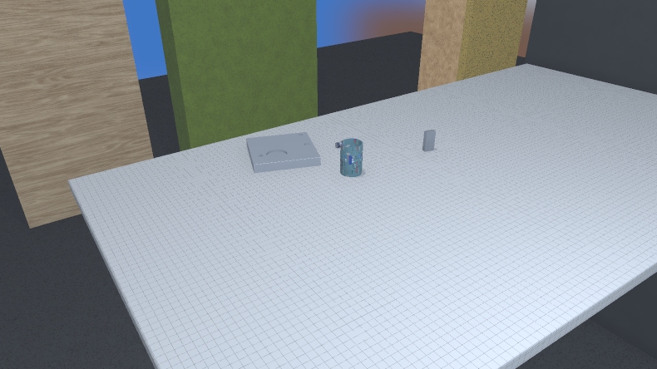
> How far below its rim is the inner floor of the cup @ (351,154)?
3 inches.
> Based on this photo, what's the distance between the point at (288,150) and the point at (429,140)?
14 inches.
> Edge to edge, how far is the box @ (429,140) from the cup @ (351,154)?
8 inches.
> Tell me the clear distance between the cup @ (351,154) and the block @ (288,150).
2 inches.
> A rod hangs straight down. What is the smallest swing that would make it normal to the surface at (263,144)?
0 degrees.
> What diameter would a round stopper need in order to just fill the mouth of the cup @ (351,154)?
2 inches.
